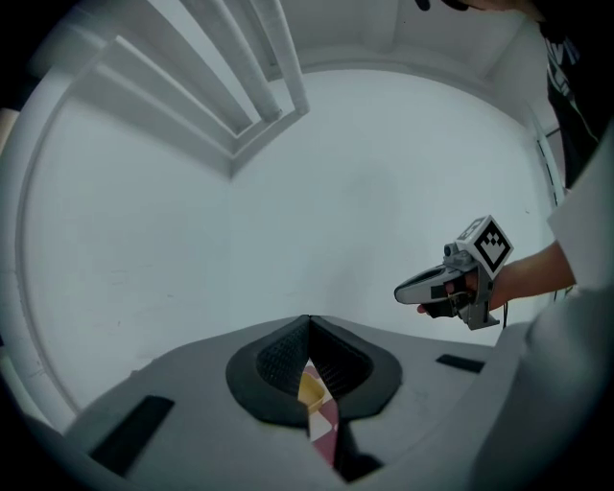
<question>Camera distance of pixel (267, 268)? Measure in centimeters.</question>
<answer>~80.3 centimeters</answer>
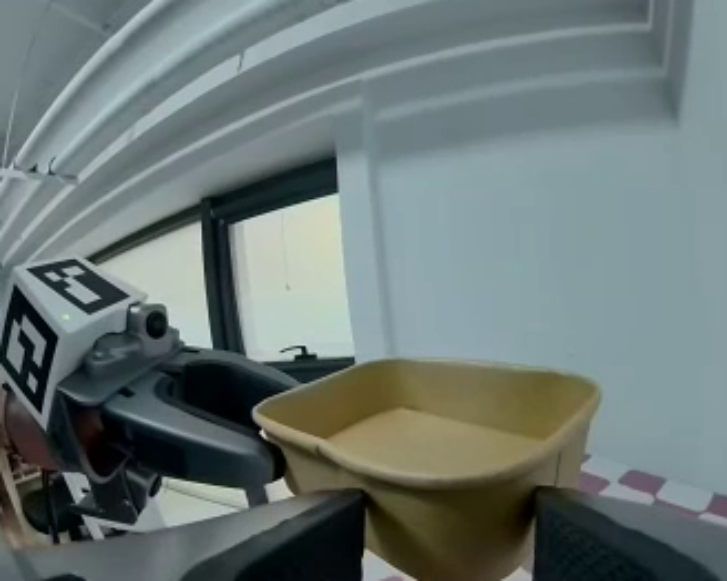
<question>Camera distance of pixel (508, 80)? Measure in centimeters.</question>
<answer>~88.9 centimeters</answer>
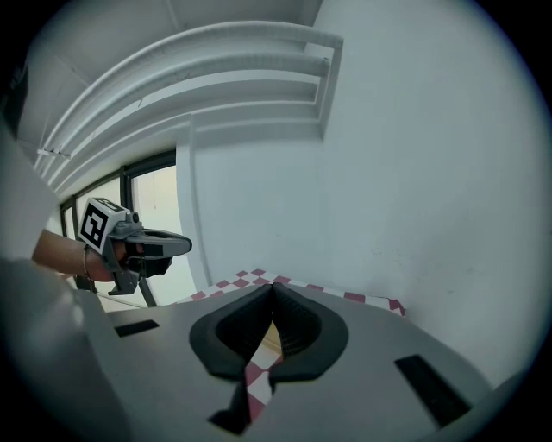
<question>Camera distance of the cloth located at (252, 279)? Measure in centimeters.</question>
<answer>~69.2 centimeters</answer>
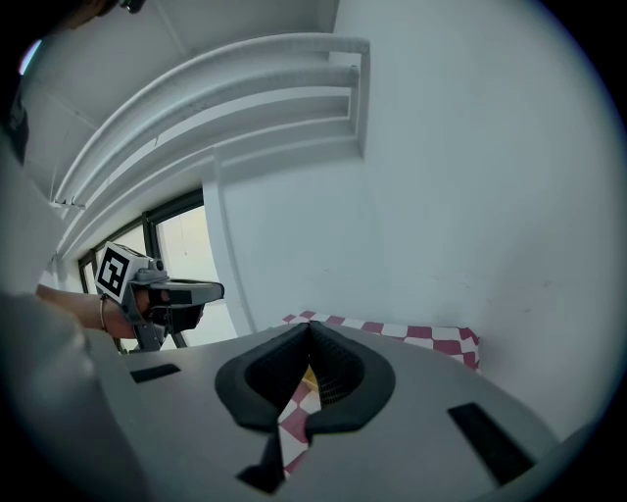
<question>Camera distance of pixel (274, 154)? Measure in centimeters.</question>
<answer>~84.2 centimeters</answer>
